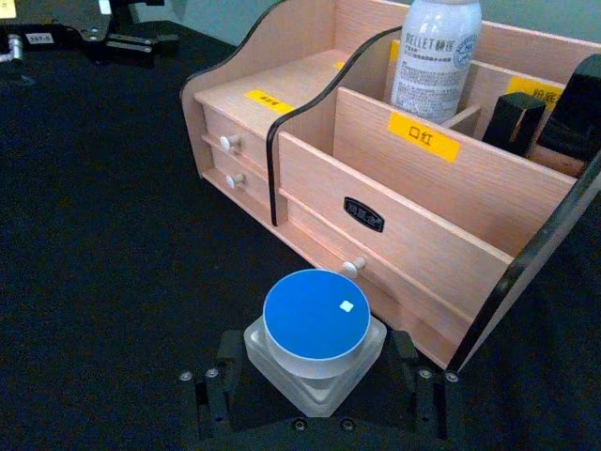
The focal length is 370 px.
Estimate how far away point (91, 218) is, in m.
0.32
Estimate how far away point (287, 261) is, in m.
0.28
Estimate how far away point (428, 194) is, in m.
0.25
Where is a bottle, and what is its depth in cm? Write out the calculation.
Location: (441, 28)
Edge pixels: (401, 45), (468, 64)
Size in the image = √((468 − 401)² + (64 − 45)²) = 70 px
Actual size ≈ 4.2 cm
Distance from the camera = focal length × actual size ÷ size in the image = 370 × 4.2 ÷ 70 = 22.2 cm
